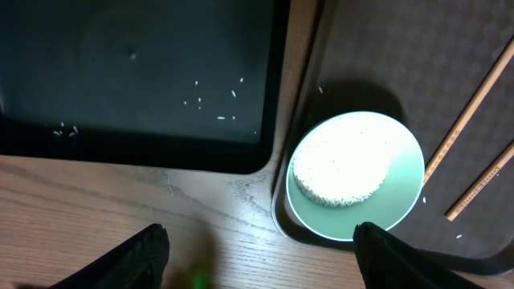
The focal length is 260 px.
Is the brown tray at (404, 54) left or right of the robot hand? For the brown tray at (404, 54), it's right.
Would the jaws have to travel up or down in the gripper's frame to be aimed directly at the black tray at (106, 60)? It's up.
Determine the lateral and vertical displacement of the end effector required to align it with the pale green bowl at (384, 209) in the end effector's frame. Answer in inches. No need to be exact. It's 5in to the right and 4in down.
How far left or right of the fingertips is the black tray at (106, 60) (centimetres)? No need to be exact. I'd say 14cm to the left.
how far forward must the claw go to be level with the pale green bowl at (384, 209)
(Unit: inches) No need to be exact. Around 5in to go.
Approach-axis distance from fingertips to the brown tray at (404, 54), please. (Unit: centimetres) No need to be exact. Approx. 18cm.
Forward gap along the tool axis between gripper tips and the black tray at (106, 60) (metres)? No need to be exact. Roughly 0.17m.
